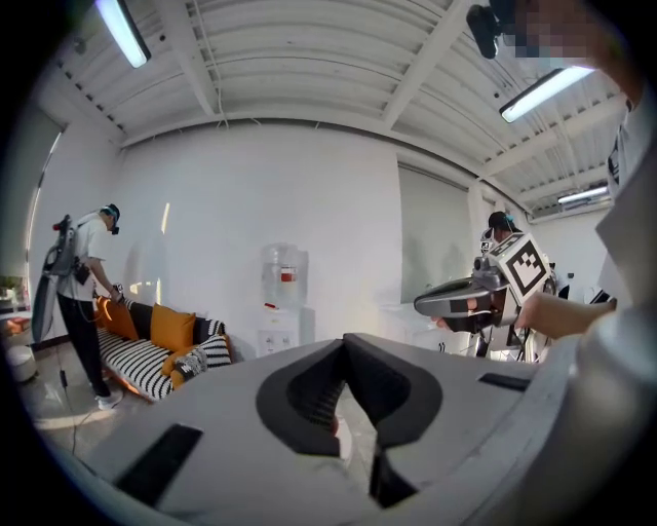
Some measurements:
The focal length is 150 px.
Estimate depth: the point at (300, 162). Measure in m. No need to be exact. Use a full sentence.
The distance between the lens and the point at (300, 162) is 1.3 meters.
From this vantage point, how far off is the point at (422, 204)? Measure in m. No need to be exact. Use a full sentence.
The point at (422, 204) is at a depth of 1.6 meters.
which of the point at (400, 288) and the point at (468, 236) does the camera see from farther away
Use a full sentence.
Of the point at (400, 288) and the point at (468, 236), the one farther from the camera is the point at (468, 236).
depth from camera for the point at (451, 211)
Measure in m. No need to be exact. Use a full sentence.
The depth at the point at (451, 211) is 1.7 meters.
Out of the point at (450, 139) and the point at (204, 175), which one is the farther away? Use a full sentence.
Of the pair the point at (450, 139) and the point at (204, 175), the one farther out is the point at (450, 139).
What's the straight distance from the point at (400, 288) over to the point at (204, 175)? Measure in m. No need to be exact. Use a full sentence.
From the point at (400, 288) to the point at (204, 175) it is 2.2 meters.
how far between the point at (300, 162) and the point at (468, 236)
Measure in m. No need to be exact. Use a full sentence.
The real-world distance between the point at (300, 162) and the point at (468, 236) is approximately 2.4 meters.
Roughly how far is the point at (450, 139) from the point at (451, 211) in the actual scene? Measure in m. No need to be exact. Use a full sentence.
The point at (451, 211) lies at a distance from the point at (450, 139) of about 0.9 meters.
